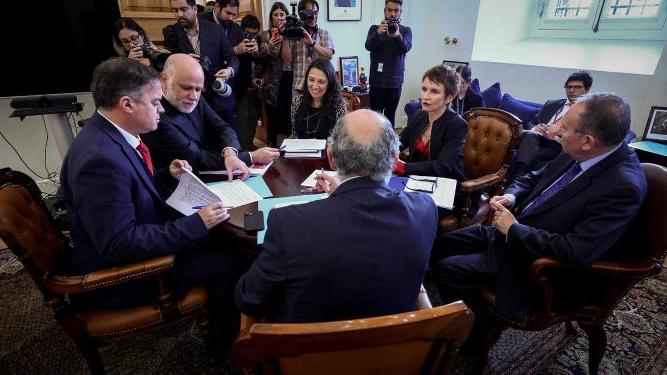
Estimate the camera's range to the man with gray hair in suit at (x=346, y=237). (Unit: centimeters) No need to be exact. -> The depth is 113 cm.
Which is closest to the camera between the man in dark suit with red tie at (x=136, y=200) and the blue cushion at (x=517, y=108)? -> The man in dark suit with red tie, I think.
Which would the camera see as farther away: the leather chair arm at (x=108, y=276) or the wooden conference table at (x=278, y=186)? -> The wooden conference table is the more distant one.
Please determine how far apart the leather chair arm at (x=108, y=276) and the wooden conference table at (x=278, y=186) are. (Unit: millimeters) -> Around 814 mm.
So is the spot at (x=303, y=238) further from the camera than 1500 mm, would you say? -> No.
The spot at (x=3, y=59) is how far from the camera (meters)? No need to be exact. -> That's 2.91 m.
